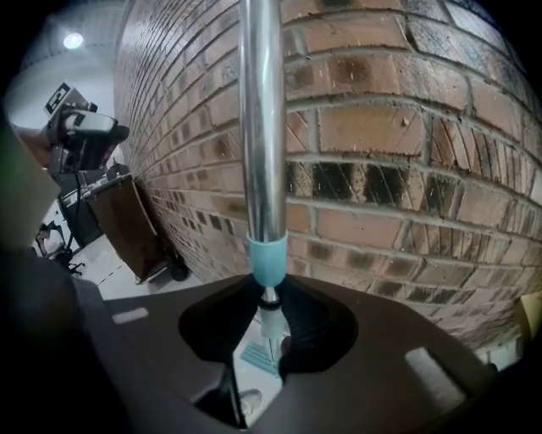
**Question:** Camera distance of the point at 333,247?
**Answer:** I'd estimate 186 millimeters.

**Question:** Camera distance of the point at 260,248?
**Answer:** I'd estimate 79 millimeters.

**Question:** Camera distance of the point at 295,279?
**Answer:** I'd estimate 91 millimeters.

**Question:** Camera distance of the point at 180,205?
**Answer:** I'd estimate 445 millimeters.

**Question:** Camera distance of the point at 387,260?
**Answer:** I'd estimate 144 millimeters.

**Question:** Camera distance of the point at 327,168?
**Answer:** I'd estimate 141 millimeters.

